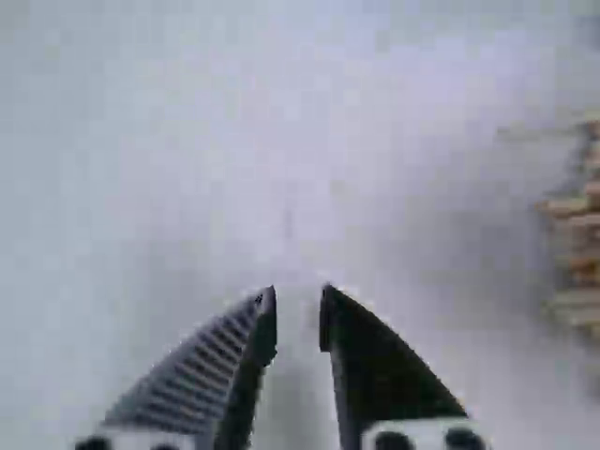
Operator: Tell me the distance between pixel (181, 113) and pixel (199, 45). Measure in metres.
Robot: About 0.039 metres, straight-line.
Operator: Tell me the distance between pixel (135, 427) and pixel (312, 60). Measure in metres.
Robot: About 0.160 metres, straight-line.
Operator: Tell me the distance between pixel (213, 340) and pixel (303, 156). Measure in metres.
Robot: About 0.094 metres, straight-line.
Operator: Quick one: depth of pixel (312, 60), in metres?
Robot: Roughly 0.189 metres from the viewpoint.
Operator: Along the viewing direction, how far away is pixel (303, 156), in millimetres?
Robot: About 178 millimetres from the camera.
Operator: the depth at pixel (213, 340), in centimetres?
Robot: Its depth is about 10.7 centimetres.
